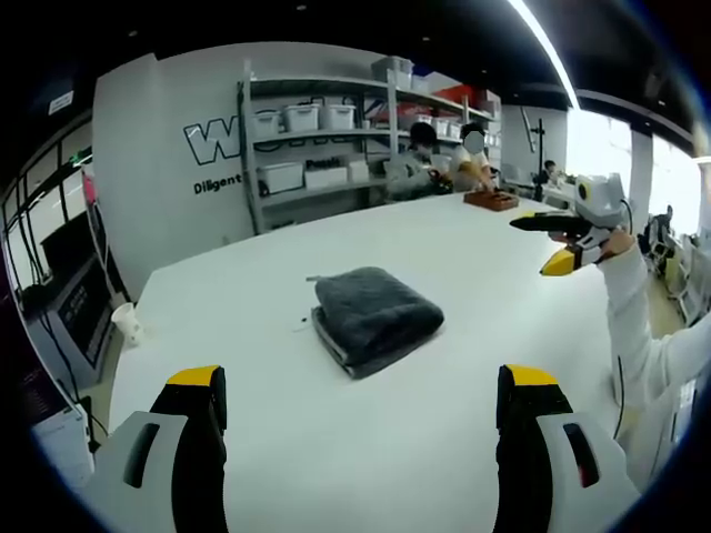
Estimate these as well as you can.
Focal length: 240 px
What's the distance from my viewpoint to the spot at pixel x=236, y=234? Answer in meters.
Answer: 2.36 m
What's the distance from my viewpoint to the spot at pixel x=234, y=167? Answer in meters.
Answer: 2.07 m
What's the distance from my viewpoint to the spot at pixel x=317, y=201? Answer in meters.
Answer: 2.71 m
